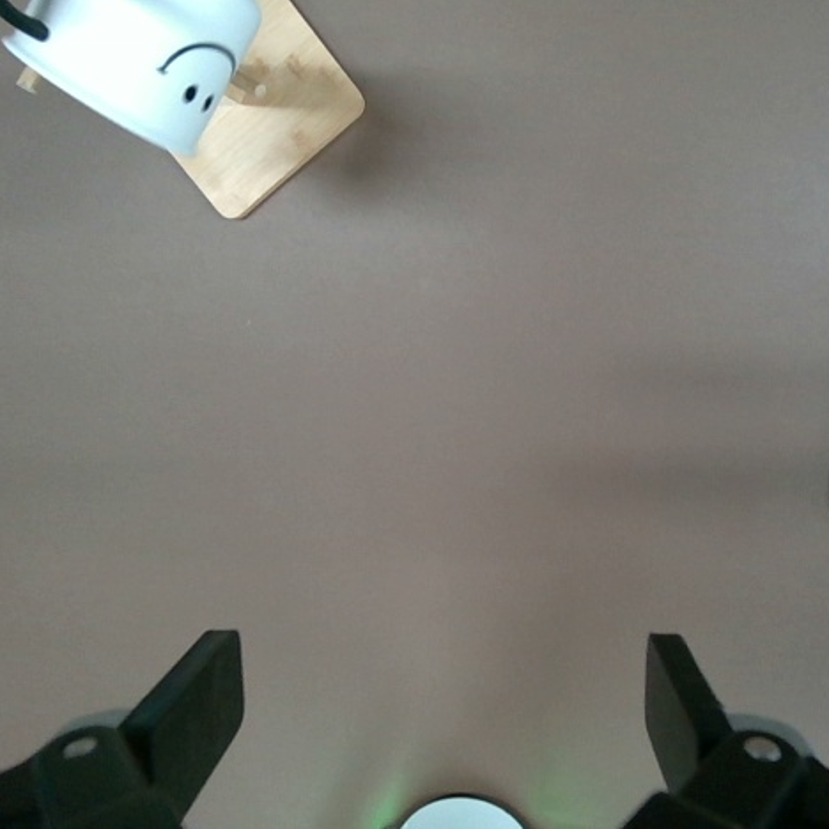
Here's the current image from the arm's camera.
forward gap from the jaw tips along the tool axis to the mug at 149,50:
16.5 centimetres
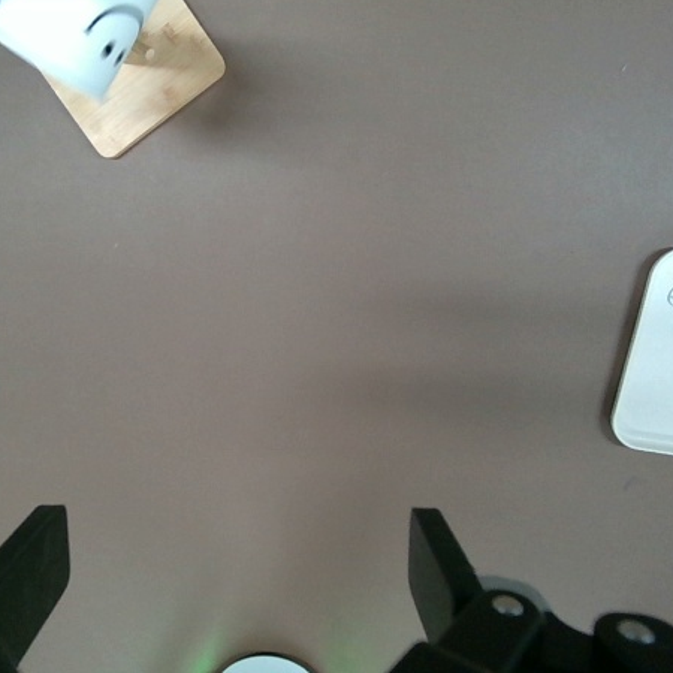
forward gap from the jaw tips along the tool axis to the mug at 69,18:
16.7 centimetres
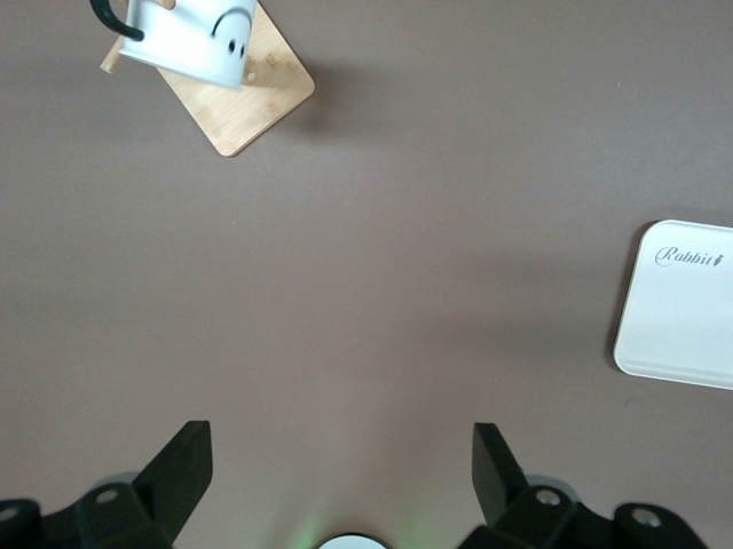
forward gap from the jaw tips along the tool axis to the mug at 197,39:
17.2 centimetres
